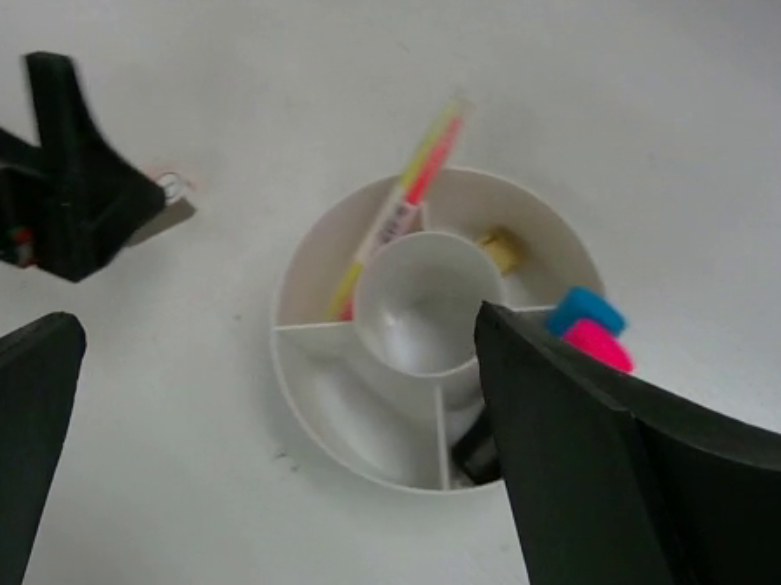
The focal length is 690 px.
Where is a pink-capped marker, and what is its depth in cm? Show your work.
Location: (590, 333)
Edges: (571, 326), (632, 362)
Size in the image = sqrt((632 - 571)^2 + (362 - 326)^2) = 71 px
Physical size ≈ 2.5 cm
Depth = focal length * physical size / size in the image = 690 * 2.5 / 71 = 24.3 cm
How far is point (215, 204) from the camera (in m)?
0.462
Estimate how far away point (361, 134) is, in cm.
45.3
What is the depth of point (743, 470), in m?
0.061
